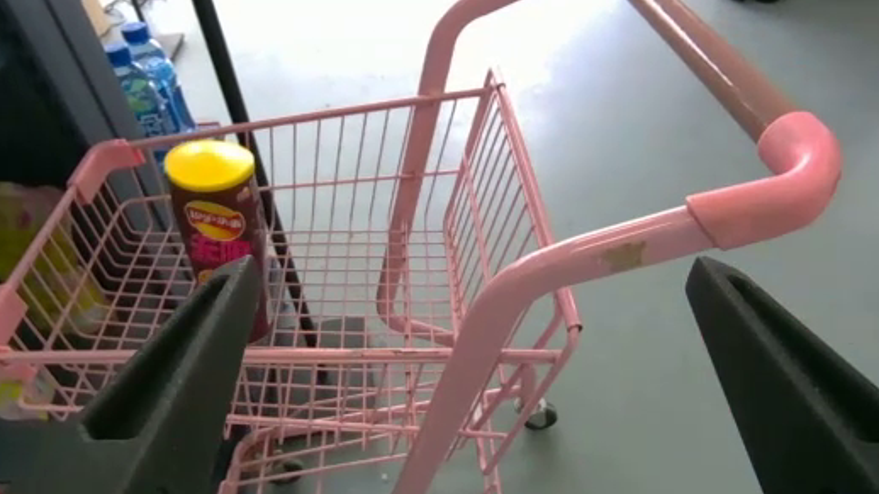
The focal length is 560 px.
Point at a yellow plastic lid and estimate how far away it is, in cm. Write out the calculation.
Pixel: (209, 165)
Endpoints: (165, 165), (253, 165)
Size in pixels = 253 - 165 = 88 px
True size: about 6.1 cm
Depth = focal length * true size / size in pixels = 560 * 6.1 / 88 = 38.8 cm
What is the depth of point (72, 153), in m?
0.545
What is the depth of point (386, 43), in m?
2.130
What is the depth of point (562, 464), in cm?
95.0
